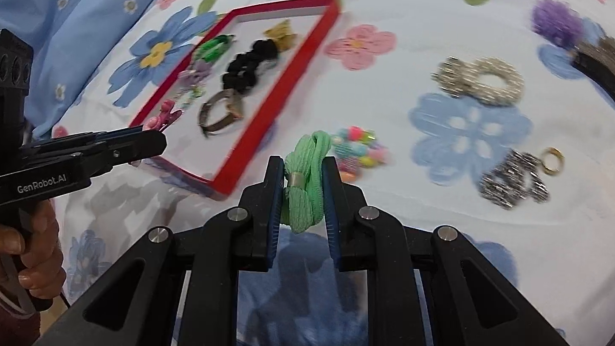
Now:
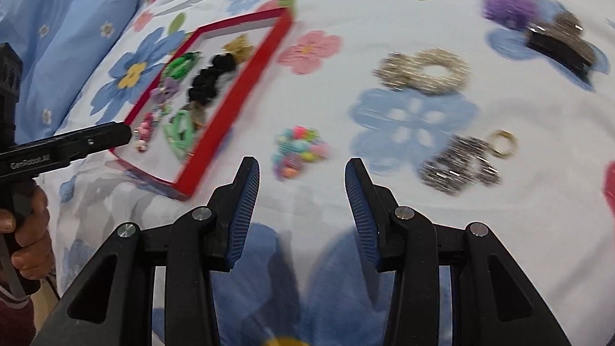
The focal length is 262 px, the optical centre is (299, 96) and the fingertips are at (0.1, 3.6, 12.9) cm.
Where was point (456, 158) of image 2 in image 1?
[511, 172]
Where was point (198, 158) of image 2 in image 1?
[239, 154]
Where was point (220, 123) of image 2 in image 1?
[264, 116]
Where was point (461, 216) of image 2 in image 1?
[514, 230]
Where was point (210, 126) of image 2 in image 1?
[254, 118]
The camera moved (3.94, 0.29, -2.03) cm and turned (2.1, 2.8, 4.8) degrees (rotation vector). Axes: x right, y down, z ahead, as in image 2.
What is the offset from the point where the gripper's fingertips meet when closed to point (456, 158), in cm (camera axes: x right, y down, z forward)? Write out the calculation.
Same point in image 1: (511, 172)
Lens distortion: too large to triangulate
Depth ≈ 17.1 cm
Right of the camera ≈ 12.0 cm
Down from the camera ≈ 4.7 cm
From the fingertips = (right, down, depth) - fingertips = (12.0, 4.7, 17.1) - (0.1, 3.6, 12.9) = (11.9, 1.1, 4.2) cm
Between the fingers? no
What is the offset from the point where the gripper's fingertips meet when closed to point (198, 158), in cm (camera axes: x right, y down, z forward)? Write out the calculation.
Same point in image 1: (239, 154)
Lens distortion: too large to triangulate
Depth ≈ 23.5 cm
Right of the camera ≈ -9.7 cm
Down from the camera ≈ 6.0 cm
From the fingertips = (right, down, depth) - fingertips = (-9.7, 6.0, 23.5) - (0.1, 3.6, 12.9) = (-9.8, 2.4, 10.6) cm
Between the fingers? no
